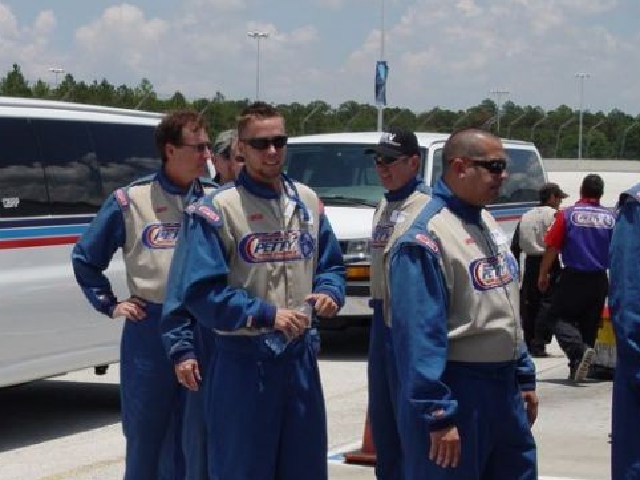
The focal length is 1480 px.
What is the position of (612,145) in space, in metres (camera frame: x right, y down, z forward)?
(14.78, -4.75, 75.66)

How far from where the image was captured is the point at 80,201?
9.84 m

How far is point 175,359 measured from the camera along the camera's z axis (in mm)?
5680

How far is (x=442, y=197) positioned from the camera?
5.07 m

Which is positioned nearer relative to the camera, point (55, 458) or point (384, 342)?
point (384, 342)

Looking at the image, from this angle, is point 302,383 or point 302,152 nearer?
point 302,383

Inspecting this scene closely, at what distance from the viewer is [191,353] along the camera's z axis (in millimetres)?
5684

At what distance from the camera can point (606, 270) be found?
12.8m

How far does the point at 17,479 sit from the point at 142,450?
7.12ft

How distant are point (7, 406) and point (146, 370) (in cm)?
484

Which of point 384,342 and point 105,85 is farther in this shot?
point 105,85

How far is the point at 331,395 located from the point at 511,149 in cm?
590

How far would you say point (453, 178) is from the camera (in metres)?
5.03

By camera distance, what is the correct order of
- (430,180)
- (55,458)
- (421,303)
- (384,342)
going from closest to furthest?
(421,303)
(384,342)
(55,458)
(430,180)

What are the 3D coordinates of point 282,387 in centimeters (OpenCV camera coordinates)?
(-14, 55, 550)

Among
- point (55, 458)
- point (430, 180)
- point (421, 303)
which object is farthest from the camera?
point (430, 180)

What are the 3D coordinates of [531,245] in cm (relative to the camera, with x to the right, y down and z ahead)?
(207, 5, 1456)

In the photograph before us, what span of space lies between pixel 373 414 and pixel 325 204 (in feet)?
24.4

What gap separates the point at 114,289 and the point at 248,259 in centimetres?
473

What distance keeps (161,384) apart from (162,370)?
0.07 metres

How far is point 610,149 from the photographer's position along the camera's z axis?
75897 mm

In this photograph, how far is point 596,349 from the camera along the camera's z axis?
13.2 metres

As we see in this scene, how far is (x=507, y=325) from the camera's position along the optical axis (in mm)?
4971
